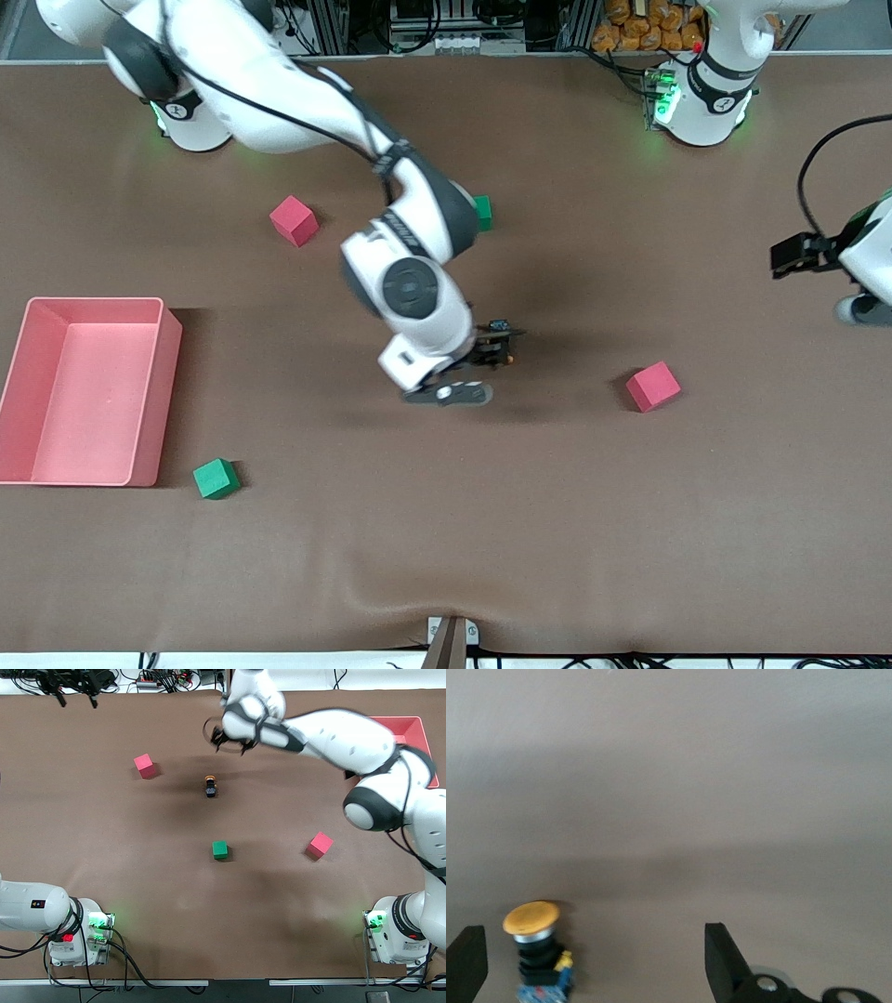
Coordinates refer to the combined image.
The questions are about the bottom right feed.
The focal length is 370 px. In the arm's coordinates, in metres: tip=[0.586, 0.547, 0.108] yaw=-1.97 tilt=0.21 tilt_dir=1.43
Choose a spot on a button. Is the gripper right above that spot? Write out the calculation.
Button: pixel (538, 956)
Going straight down, the gripper lands at: (634, 852)
Offset right in the picture ≈ -0.065 m
Offset up in the picture ≈ -0.072 m
Picture right, in the arm's axes = (cos(yaw), sin(yaw)) = (cos(-1.97), sin(-1.97)) = (-0.389, -0.921)
Picture up, in the arm's axes = (-sin(yaw), cos(yaw)) = (0.921, -0.389)
Move = offset right * picture right + offset up * picture up = -0.065 * (-0.389, -0.921) + (-0.072) * (0.921, -0.389) = (-0.041, 0.088) m
New position = tip + move = (0.586, 0.547) + (-0.041, 0.088) = (0.545, 0.635) m
Length of the move = sqrt((-0.041)^2 + 0.088^2) = 0.097 m
Lined up (within 0.02 m)? 0.097 >= 0.02, so no
